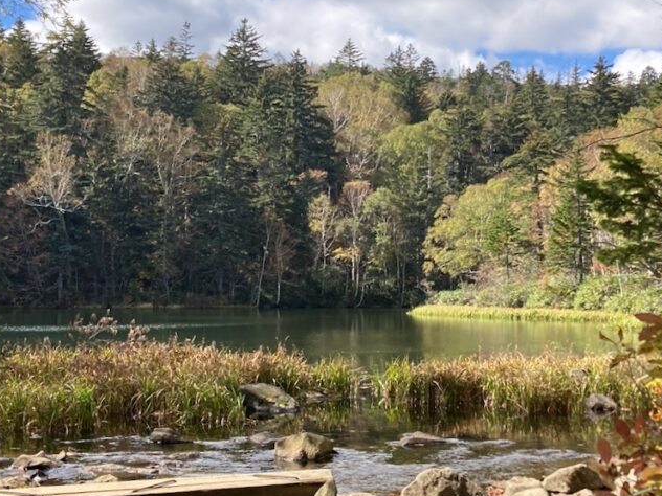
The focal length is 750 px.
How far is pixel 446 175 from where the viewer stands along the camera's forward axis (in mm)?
51791

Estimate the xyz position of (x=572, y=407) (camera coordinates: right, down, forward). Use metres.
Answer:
(3.70, 2.45, 11.23)

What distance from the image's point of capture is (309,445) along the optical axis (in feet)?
27.2

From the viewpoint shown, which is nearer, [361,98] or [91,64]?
[91,64]

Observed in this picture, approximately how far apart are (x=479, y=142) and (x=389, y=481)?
4816 centimetres

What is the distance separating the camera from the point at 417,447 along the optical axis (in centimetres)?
910

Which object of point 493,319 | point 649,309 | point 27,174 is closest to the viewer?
point 649,309

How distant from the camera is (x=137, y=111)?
50236 mm

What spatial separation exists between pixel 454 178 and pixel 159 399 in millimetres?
42722

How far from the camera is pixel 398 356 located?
18.4 metres

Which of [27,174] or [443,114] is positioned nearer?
[27,174]

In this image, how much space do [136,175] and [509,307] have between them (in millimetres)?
24455

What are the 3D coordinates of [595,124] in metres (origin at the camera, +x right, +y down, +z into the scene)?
(15.99, -7.53, 44.05)

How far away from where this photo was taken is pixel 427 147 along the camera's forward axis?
54599 mm

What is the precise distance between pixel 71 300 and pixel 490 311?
2477cm

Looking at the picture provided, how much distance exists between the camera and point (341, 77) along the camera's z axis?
70.0 meters

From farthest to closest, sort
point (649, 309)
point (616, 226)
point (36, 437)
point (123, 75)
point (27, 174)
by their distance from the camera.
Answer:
point (123, 75), point (27, 174), point (649, 309), point (36, 437), point (616, 226)

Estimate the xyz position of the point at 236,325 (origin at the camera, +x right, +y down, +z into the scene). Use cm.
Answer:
(-384, 319, 3141)

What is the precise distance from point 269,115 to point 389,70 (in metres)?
27.0

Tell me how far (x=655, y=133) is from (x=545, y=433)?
17.7 metres

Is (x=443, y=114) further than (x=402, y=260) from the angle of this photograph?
Yes

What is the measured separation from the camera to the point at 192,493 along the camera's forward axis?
5.46 meters

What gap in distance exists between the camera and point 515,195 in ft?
139
